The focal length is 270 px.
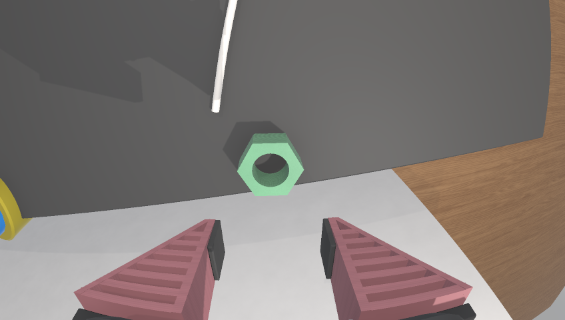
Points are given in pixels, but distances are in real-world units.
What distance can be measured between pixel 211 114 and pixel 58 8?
0.16 metres

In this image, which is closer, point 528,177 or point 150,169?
point 150,169

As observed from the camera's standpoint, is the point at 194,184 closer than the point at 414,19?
No

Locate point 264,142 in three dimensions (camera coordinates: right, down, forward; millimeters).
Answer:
(-11, -11, 172)

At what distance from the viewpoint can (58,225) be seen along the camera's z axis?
69.0 cm

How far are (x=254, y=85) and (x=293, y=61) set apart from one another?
0.03 meters

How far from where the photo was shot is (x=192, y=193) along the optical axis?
8.06 inches

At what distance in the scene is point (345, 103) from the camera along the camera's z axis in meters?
0.18

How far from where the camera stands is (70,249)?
1.877 feet

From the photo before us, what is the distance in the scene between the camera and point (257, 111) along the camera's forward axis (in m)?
0.18

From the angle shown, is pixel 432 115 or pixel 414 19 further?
pixel 432 115

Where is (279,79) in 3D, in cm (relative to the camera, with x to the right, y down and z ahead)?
(-0.2, -5.3, 17.4)

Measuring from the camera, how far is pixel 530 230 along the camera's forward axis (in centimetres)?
159.5

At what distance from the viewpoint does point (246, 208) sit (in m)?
0.68

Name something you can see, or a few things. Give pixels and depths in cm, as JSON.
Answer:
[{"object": "nut", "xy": [270, 180], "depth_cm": 19.2}]

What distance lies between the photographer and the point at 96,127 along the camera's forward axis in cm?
17.7

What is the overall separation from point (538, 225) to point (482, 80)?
2641mm

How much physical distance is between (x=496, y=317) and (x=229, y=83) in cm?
47.4
